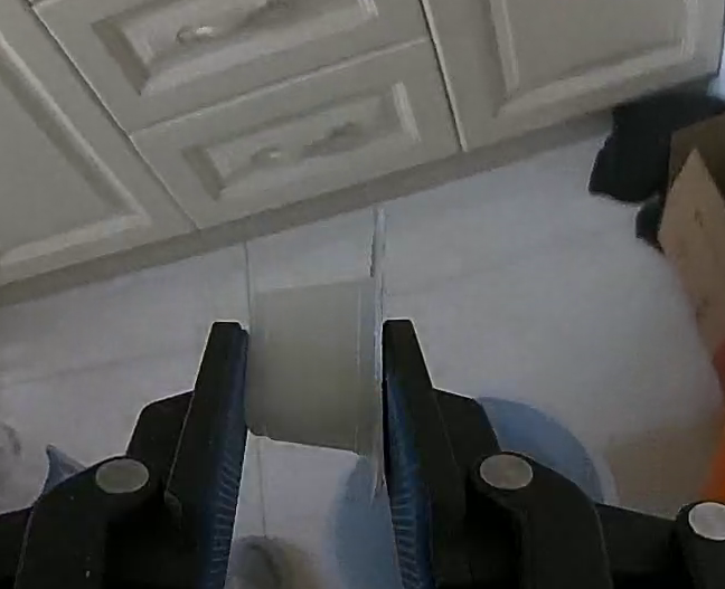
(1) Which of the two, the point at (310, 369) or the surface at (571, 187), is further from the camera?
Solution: The surface at (571, 187).
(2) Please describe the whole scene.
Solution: A black gripper holds a pale, translucent object between its two jaws above a light floor. Behind it are panelled cabinets with drawers, and a cardboard box and something dark sit on the right. A pale blue rounded shape is partly hidden beneath the gripper.
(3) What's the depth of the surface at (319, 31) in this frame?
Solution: ~71.2 cm.
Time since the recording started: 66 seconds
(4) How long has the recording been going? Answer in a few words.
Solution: 66 seconds
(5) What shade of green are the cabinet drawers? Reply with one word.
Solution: White
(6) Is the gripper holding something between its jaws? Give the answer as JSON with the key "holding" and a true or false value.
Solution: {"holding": true}
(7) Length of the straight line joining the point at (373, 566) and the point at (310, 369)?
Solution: ~54.5 cm.
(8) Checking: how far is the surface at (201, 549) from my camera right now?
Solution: ~7.5 cm.
